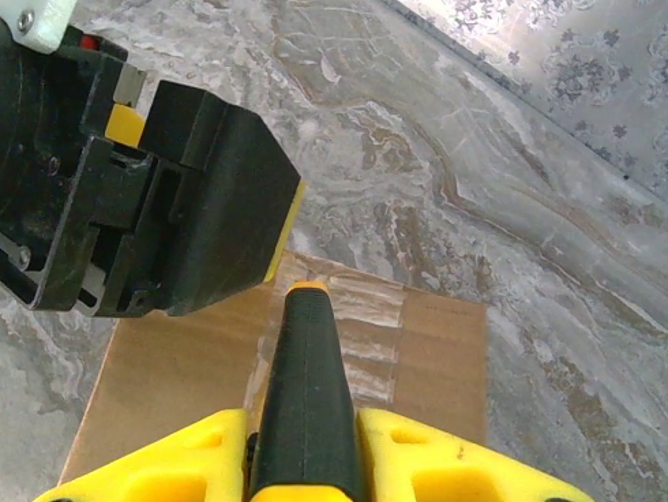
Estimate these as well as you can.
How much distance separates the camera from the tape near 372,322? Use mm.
Roughly 201 millimeters from the viewpoint.
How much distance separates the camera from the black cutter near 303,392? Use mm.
Its depth is about 84 millimeters.
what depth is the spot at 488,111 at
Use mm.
The spot at 488,111 sits about 490 millimeters away.
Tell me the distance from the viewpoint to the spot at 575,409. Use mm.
377 millimeters from the camera.
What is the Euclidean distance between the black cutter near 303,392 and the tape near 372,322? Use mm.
About 118 millimeters apart.
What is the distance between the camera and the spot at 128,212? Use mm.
It's 126 millimeters away.
